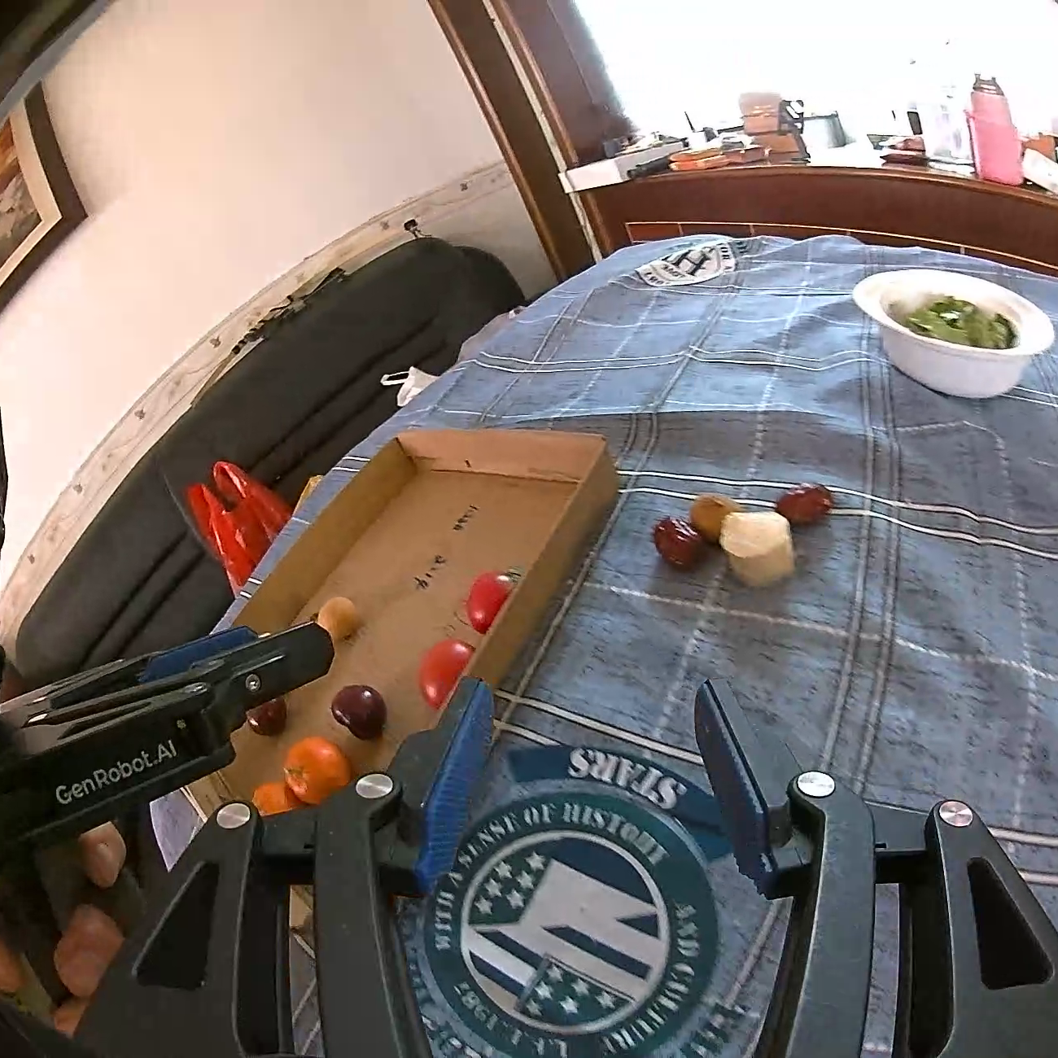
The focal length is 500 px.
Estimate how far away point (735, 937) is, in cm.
13.2
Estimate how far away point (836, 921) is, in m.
0.05
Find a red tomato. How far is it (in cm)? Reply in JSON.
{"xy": [443, 662], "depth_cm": 22.0}
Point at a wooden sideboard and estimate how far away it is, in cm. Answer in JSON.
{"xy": [895, 203], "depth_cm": 50.8}
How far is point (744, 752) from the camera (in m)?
0.09
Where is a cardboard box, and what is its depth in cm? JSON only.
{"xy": [443, 509], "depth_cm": 34.6}
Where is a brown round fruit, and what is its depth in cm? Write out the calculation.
Position in the image: (679, 541)
Edge pixels: (658, 522), (698, 562)
Span in the image = √((698 − 658)² + (562 − 522)²) = 57 px
Real span ≈ 2.8 cm
Depth = focal length × real span / span in the image = 500 × 2.8 / 57 = 24.6 cm
